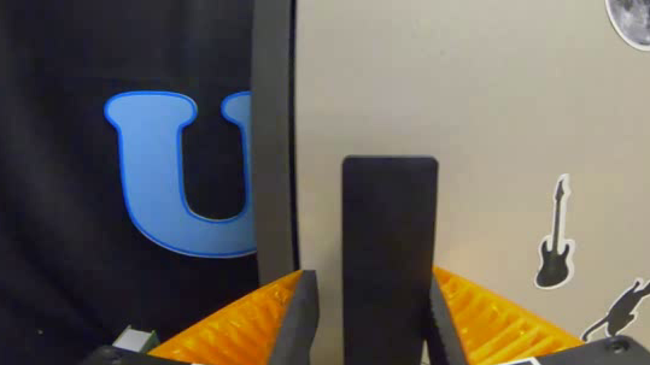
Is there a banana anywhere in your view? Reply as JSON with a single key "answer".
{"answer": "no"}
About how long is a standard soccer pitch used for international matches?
It is about 100 to 110 metres long.
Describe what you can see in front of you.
A pale beige or silver panel with a dark edge fills most of the view, with a black upright bar near its middle and a few stickers on its right side. To the left is a dark cloth-like backdrop with a blue letter shape on it. My gripper's orange ribbed fingers reach in from the bottom.
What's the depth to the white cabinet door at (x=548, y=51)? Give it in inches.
5.0 in
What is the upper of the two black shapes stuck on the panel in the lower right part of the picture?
It is a sticker of an electric guitar.
